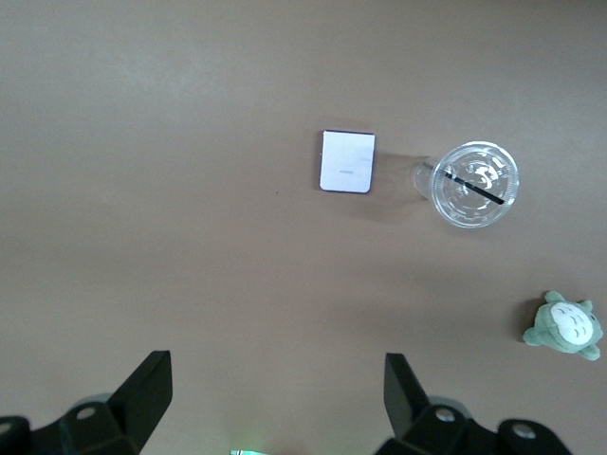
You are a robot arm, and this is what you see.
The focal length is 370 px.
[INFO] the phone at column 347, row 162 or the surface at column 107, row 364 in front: the phone at column 347, row 162
